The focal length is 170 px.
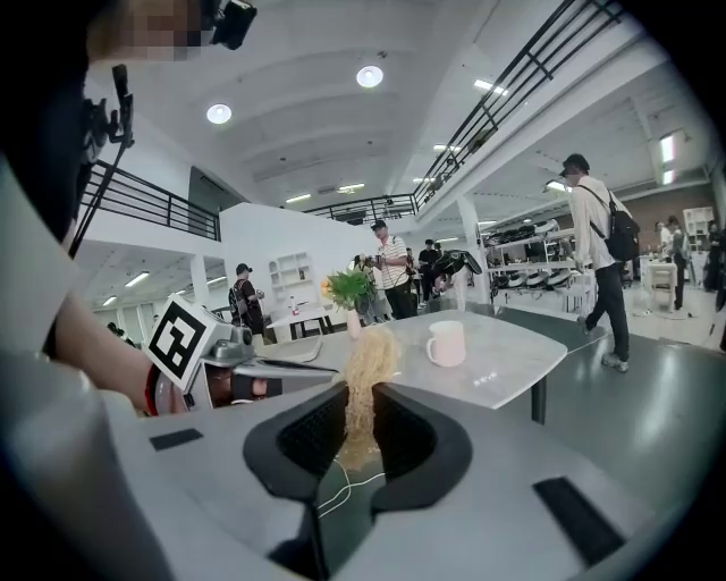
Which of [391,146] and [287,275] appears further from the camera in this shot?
[391,146]

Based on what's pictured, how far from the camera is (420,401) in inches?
2.89

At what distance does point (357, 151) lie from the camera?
14.775 feet

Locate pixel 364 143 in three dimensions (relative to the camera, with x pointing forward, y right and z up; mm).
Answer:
(4244, 46, 4654)

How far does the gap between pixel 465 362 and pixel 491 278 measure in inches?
130.07

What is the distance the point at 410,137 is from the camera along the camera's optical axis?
359.2 cm

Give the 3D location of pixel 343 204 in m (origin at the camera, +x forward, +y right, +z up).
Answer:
(5.137, -0.647, 2.923)

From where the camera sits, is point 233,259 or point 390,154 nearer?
point 233,259

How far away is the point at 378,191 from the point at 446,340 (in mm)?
6329

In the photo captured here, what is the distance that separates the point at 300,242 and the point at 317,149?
11.111 feet

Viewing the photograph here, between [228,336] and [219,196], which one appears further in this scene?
[219,196]

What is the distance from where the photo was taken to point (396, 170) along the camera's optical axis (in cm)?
489.8

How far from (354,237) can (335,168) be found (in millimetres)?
3266

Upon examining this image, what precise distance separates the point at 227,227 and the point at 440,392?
502.6 cm

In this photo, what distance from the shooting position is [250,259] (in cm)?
345.7

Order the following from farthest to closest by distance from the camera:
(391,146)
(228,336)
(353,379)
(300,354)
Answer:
(391,146)
(300,354)
(228,336)
(353,379)

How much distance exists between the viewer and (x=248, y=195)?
469.5 cm

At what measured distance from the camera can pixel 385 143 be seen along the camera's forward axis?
427.0 centimetres

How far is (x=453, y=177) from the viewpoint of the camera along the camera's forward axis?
2.79 metres

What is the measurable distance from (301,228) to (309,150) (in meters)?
3.05

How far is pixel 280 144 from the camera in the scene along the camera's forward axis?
3742 mm

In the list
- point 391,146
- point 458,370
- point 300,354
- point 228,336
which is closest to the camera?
point 228,336

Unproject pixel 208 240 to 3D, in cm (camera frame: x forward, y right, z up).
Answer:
(300.3, -351.5, 125.6)
